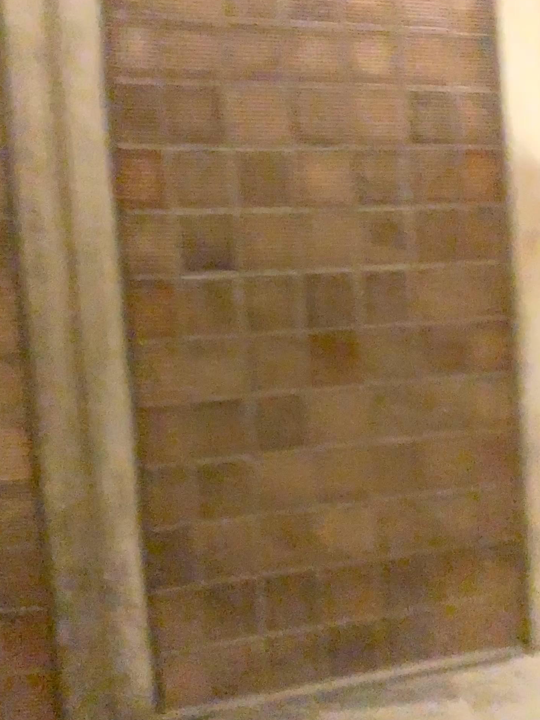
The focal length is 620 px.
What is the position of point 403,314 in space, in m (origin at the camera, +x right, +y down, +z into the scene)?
(0.59, -0.20, 2.70)

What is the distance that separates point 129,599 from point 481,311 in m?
1.94

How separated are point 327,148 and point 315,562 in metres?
1.76

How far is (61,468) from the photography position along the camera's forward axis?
93.4 inches

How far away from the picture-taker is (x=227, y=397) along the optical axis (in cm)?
253

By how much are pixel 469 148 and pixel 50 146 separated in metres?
1.78

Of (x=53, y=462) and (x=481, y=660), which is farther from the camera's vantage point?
(x=481, y=660)

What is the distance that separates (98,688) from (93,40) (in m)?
2.52

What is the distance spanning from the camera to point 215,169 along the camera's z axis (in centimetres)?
249

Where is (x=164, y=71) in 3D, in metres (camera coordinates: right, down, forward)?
(-0.42, -1.14, 2.42)

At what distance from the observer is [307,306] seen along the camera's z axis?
260 cm

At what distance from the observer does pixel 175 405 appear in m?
2.48

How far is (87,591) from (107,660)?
292 millimetres

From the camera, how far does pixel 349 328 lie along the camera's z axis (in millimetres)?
2644

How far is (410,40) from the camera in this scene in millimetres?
2651

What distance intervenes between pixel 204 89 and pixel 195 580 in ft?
6.53

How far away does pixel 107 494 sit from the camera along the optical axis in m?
2.41

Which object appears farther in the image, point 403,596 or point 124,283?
point 403,596

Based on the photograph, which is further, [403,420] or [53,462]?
[403,420]

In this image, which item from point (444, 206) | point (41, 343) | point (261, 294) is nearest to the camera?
point (41, 343)

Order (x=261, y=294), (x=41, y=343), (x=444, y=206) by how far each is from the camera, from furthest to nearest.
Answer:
(x=444, y=206), (x=261, y=294), (x=41, y=343)

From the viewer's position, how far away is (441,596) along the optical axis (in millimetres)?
2789

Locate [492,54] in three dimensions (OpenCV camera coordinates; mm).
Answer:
(997, -1367, 2750)
